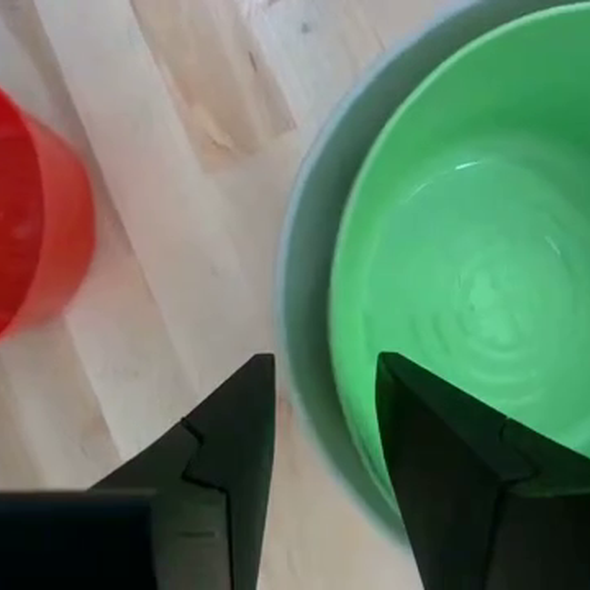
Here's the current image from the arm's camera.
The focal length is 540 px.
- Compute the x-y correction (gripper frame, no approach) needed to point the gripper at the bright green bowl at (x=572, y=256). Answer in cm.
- 6.6 cm to the right and 1.5 cm up
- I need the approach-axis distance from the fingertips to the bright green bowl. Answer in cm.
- about 4.0 cm
